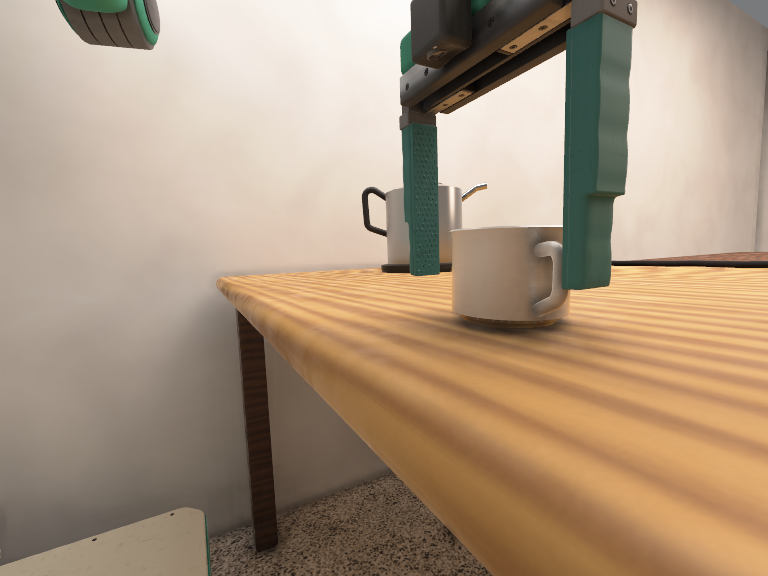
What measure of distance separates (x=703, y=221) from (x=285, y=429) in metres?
2.866

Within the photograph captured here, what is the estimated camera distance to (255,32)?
1006mm

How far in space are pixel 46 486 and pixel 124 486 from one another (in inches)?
6.21

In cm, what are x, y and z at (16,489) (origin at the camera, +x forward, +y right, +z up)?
(83.2, -85.4, -46.8)

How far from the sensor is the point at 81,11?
0.554m

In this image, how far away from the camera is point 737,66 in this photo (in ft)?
8.043

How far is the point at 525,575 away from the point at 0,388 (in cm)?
116.7

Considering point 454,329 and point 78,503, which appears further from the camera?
point 78,503

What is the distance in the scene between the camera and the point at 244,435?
106.8cm

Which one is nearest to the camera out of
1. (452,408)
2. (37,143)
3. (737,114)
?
(452,408)

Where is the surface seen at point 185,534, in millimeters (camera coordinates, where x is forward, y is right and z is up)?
(774, -429, -532)

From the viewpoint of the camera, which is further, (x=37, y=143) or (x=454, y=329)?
(x=37, y=143)

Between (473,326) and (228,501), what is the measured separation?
3.768 ft

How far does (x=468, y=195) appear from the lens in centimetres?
88.2

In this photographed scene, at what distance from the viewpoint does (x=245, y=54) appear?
998 mm

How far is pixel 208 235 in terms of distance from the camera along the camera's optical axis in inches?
38.79

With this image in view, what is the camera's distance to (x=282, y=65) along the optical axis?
41.19 inches

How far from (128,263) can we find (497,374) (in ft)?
3.384

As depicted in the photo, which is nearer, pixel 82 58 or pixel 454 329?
pixel 454 329

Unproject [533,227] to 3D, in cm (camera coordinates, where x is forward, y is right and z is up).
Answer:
(20.2, 8.4, 3.4)

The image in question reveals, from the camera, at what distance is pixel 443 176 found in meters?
1.347

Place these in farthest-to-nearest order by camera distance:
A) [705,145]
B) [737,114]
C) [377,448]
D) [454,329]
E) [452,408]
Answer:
[737,114] → [705,145] → [454,329] → [377,448] → [452,408]

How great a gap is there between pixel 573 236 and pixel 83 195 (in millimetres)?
1074
